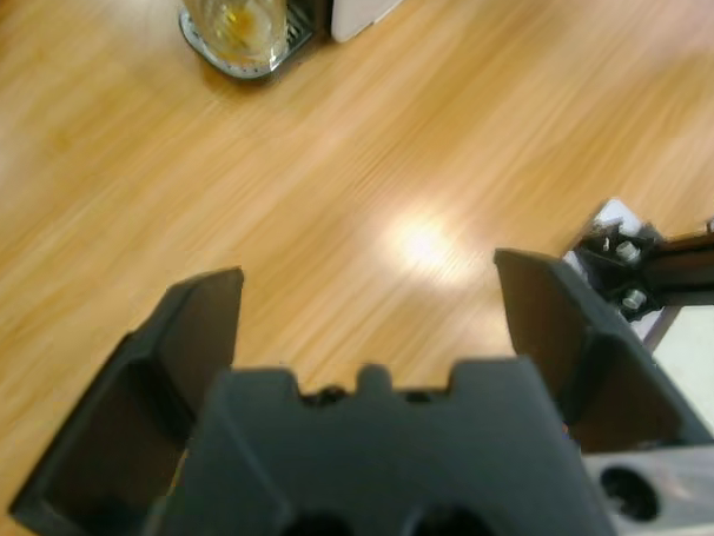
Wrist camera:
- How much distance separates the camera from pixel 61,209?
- ~265 mm
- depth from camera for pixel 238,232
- ~284 mm
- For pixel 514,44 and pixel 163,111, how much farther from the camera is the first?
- ~62 mm
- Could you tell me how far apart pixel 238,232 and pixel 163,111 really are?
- ~112 mm
